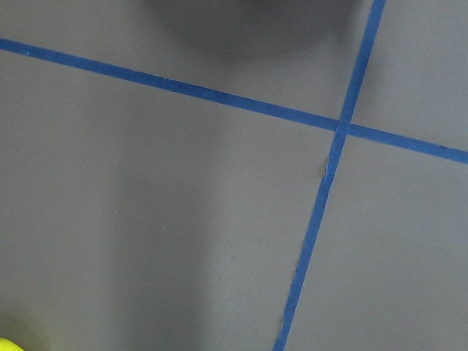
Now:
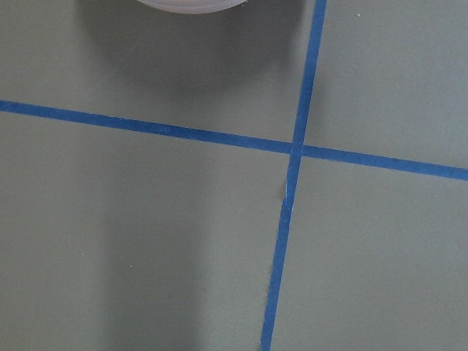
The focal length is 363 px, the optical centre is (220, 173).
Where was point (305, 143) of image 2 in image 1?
[352, 121]
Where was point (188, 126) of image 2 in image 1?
[233, 93]
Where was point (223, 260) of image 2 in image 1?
[255, 231]
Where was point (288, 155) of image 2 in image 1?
[333, 133]
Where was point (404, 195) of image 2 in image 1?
[446, 184]
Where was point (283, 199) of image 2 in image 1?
[323, 176]
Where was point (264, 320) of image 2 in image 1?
[289, 293]
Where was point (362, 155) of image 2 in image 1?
[409, 139]
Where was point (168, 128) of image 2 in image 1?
[212, 93]
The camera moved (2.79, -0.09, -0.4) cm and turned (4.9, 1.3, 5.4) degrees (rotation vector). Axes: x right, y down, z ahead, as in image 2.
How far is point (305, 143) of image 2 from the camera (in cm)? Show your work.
Match in image 1: (352, 121)
Lens distortion: small
With the camera's turn undone = (352, 121) rotated by (-4.9, -1.3, -5.4) degrees = (338, 141)
Disparity in x = 338 - 305 = 33 px
Pixels from centre = 338 - 220 = 118 px
Depth = (focal length × move right - pixels from centre × move ahead) / disparity = (363 × 2.79 - 118 × (-0.4)) / 33 = (1012.77 - (-47.2)) / 33 = 1059.97 / 33 = 32.1 cm
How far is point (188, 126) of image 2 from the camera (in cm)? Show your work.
Match in image 1: (233, 93)
Lens distortion: small
With the camera's turn undone = (233, 93) rotated by (-4.9, -1.3, -5.4) degrees = (219, 125)
Disparity in x = 219 - 188 = 31 px
Pixels from centre = 219 - 220 = -1 px
Depth = (focal length × move right - pixels from centre × move ahead) / disparity = (363 × 2.79 - (-1) × (-0.4)) / 31 = (1012.77 - 0.4) / 31 = 1012.37 / 31 = 32.7 cm
